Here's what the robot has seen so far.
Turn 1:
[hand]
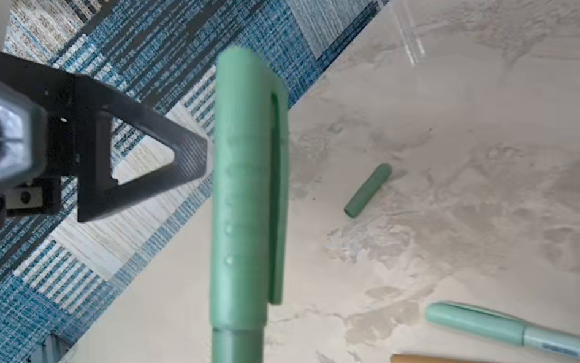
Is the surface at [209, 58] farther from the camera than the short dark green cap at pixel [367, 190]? yep
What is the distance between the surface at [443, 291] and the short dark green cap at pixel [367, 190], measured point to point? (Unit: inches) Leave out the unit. 5
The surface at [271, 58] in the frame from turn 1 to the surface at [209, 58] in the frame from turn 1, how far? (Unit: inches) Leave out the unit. 4
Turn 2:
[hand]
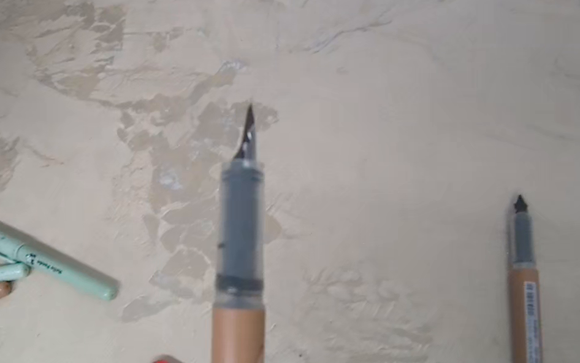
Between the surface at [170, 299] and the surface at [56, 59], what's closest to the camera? surface at [170, 299]
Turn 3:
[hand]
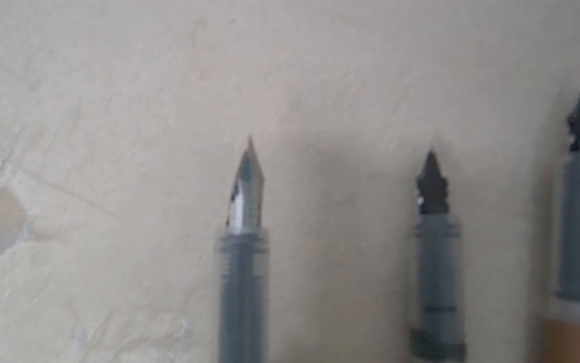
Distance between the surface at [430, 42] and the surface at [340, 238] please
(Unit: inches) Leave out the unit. 2
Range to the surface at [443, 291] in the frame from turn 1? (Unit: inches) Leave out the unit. 12
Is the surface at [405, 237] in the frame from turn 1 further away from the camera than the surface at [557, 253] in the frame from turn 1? yep
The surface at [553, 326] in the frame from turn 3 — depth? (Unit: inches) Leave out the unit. 3
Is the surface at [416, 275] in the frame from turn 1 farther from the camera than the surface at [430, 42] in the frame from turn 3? yep
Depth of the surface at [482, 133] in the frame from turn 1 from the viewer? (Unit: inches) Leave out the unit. 15
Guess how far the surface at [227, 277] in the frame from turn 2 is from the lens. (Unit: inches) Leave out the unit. 3
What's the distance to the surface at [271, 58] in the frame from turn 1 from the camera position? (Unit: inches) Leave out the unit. 26
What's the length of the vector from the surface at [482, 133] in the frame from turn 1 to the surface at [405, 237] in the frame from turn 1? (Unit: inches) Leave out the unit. 4
